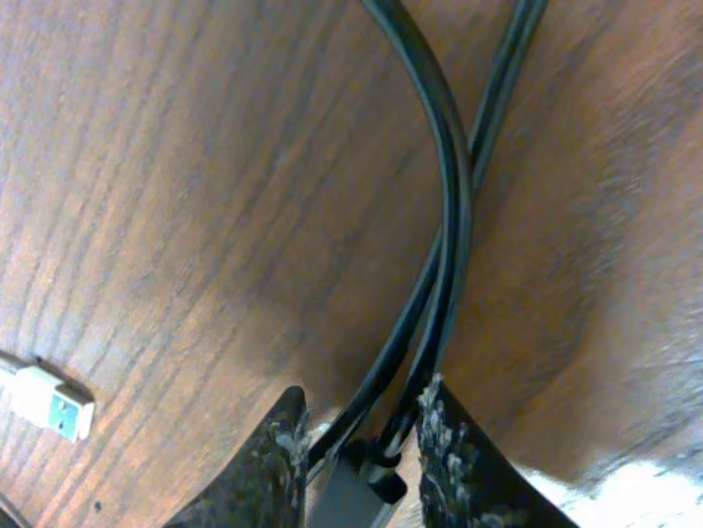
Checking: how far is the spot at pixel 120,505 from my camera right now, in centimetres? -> 15 cm
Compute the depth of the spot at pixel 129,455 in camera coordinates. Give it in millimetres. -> 140 mm
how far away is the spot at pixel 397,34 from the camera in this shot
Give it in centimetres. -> 8 cm
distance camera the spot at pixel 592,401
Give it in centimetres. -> 9 cm
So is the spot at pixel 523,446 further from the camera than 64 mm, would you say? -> yes
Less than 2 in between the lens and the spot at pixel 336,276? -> no
